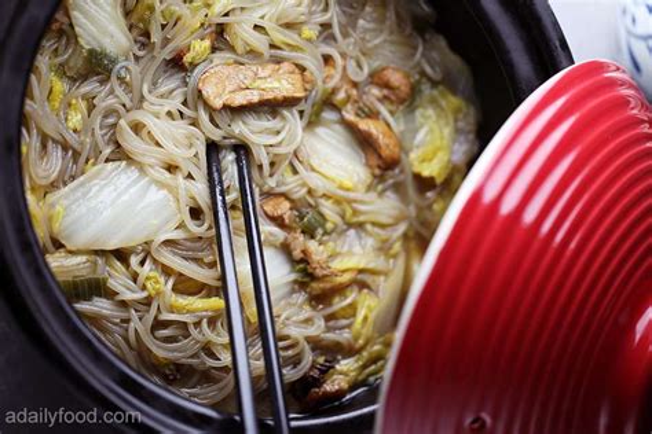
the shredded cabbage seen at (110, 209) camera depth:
0.592 m
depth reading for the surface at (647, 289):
0.551 m
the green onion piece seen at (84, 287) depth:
0.594 m
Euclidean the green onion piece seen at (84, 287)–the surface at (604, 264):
0.207 m
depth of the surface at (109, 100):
0.602 m
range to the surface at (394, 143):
0.660 m
